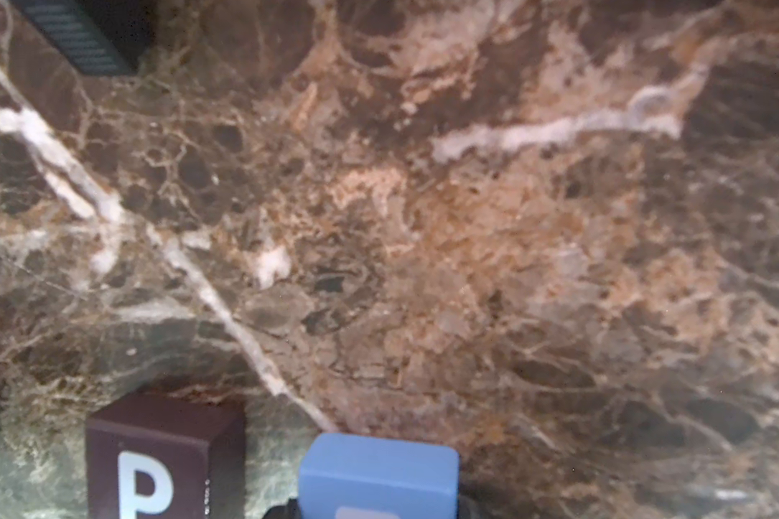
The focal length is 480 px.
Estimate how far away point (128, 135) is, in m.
0.109
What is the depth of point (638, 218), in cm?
8.7
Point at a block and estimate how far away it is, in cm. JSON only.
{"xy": [166, 448], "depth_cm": 10.0}
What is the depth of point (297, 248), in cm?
10.3
